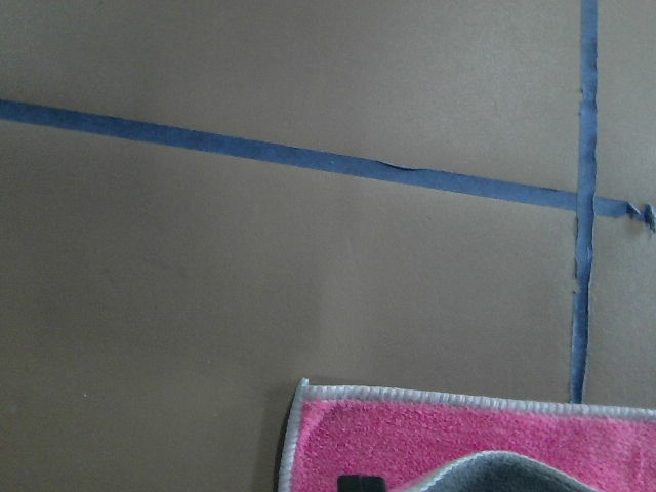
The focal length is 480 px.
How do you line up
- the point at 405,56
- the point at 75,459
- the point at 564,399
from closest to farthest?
the point at 75,459, the point at 564,399, the point at 405,56

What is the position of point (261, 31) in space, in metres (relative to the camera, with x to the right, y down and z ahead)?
(-0.035, -0.116, 0.254)

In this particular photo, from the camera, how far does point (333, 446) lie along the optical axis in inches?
8.68

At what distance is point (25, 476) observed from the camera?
0.21 meters

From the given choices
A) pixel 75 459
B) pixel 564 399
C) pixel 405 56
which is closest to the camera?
pixel 75 459

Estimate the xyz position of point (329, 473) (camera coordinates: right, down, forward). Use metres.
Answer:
(0.000, 0.103, 0.218)

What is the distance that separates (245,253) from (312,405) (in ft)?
0.26

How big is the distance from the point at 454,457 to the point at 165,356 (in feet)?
0.47

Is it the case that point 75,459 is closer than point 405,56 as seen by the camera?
Yes

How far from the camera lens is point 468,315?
237 mm

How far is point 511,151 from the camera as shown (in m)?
0.26

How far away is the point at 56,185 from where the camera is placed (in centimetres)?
23.1

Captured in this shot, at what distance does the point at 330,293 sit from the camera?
0.23 metres

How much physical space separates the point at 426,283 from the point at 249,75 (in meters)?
0.14

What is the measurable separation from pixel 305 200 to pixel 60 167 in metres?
0.12

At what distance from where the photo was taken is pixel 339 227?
23.9cm

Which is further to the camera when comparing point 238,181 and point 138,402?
point 238,181

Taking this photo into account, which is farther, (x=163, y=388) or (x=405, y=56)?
(x=405, y=56)

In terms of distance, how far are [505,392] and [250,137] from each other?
7.05 inches

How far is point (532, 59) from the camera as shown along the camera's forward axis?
26.6 cm

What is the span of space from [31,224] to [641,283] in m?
0.31

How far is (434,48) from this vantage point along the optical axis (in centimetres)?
26.1

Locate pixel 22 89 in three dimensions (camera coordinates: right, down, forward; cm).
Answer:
(-15.3, -8.0, 23.7)
